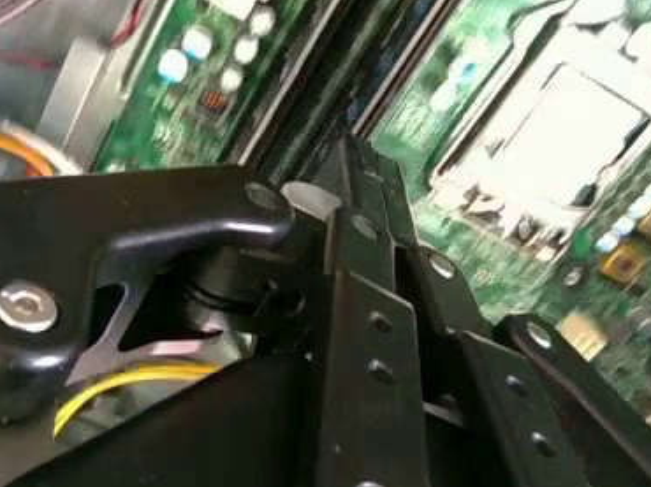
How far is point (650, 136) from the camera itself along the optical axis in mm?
207

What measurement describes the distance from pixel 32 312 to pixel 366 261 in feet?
0.18

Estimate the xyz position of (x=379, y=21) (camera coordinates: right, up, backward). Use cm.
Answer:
(1.5, 6.1, -19.2)

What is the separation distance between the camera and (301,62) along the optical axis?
0.599 ft

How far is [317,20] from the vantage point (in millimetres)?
182

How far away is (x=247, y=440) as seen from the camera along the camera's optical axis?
0.07 m

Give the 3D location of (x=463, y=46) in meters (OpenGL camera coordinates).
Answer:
(0.039, 0.056, -0.198)

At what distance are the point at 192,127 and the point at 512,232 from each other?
0.11m

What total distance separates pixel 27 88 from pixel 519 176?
156 mm

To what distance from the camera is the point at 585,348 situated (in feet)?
0.78

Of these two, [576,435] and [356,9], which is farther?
[356,9]

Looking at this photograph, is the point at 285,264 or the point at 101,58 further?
the point at 101,58

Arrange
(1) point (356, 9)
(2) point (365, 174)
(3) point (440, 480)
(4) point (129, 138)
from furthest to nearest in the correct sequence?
1. (4) point (129, 138)
2. (1) point (356, 9)
3. (2) point (365, 174)
4. (3) point (440, 480)

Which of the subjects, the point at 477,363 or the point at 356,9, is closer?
the point at 477,363

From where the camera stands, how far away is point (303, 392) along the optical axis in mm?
85

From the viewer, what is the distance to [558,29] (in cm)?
19.3

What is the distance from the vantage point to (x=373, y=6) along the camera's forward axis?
0.622 ft

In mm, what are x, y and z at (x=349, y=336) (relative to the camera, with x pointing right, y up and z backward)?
(3, -12, -89)

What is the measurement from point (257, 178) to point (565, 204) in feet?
0.43

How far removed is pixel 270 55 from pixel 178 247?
103 millimetres

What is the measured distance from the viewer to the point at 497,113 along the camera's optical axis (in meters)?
0.20

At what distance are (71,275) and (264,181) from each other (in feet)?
0.16

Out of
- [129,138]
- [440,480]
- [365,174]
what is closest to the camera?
[440,480]
